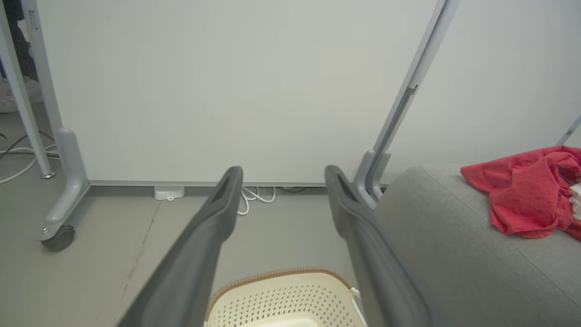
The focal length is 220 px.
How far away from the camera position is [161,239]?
60.5cm

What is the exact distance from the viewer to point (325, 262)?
0.654 metres

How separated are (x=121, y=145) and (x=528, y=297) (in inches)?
36.28

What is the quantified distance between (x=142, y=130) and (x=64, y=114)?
0.178 m

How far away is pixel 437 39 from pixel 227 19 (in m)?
0.633

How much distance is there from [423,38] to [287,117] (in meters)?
0.481

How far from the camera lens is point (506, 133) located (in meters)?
0.962

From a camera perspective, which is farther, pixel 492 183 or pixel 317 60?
pixel 317 60

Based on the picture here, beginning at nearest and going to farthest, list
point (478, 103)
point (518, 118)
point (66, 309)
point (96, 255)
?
point (66, 309) < point (96, 255) < point (478, 103) < point (518, 118)

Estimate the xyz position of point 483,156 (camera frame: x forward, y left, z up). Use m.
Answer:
(1.010, -0.901, 0.008)

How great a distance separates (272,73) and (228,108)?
0.155m

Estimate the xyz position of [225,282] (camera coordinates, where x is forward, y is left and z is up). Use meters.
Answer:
(0.541, 0.162, -0.310)

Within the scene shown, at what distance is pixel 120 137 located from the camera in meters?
0.589

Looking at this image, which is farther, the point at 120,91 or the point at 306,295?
the point at 120,91

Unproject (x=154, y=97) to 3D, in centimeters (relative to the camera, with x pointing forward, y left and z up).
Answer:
(56.0, 35.3, 15.4)

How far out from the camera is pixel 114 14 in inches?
17.79

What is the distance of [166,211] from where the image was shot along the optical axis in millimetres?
689

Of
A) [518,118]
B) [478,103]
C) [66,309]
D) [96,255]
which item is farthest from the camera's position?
[518,118]

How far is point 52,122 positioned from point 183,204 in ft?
1.320

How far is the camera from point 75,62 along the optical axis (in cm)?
47.5

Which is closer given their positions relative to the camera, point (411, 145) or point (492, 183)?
point (492, 183)

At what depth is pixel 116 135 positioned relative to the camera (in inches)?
22.94

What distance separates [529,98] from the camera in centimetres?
87.2
